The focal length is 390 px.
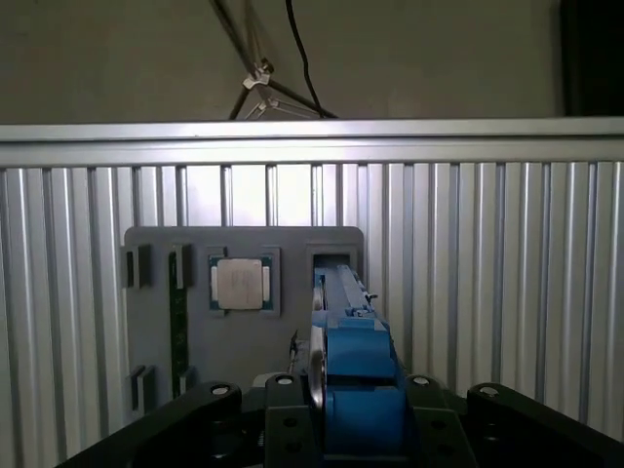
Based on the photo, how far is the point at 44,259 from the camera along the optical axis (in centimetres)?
34.3

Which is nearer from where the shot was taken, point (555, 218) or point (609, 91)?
point (555, 218)

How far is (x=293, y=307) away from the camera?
1.088 feet

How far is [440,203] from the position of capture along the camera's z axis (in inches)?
13.22

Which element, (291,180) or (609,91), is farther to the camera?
(609,91)

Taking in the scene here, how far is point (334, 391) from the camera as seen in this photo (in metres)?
0.113

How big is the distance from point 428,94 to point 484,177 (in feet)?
2.820

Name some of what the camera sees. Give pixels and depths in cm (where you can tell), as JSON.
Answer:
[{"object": "tray", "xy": [244, 340], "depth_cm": 33.4}, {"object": "disk", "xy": [342, 312]}, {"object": "chip", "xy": [242, 283], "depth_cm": 31.8}]

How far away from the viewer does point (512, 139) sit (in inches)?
13.27

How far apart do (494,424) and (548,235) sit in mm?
279

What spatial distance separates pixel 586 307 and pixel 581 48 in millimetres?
1017

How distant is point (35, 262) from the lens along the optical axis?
343 mm

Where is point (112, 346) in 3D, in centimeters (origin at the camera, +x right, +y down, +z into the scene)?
(-17.9, 9.6, 34.4)

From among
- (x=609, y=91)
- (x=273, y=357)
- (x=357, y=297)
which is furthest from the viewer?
(x=609, y=91)

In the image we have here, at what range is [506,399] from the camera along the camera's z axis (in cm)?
11.2

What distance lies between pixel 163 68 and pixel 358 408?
1.228 m

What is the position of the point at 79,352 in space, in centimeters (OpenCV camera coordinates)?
(-20.9, 10.2, 34.5)

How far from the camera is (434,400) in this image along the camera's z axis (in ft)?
0.350
